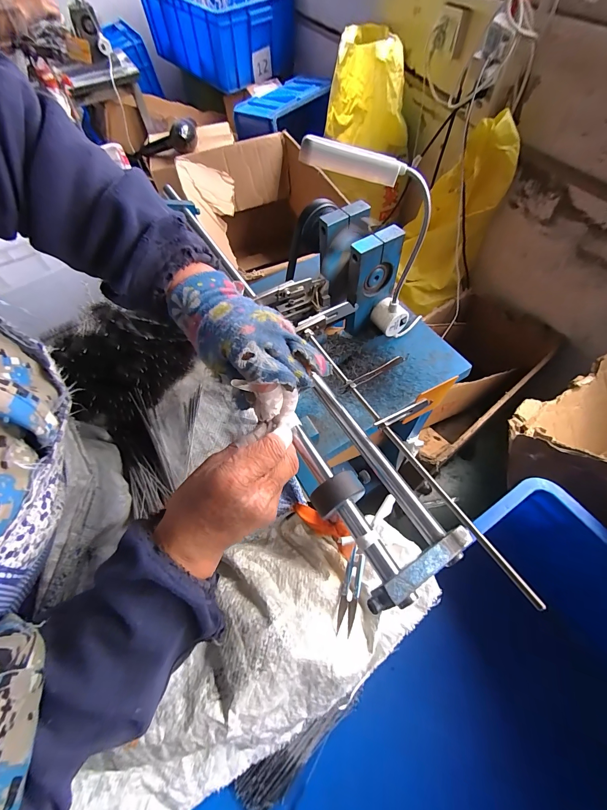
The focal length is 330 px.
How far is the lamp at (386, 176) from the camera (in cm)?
35.6
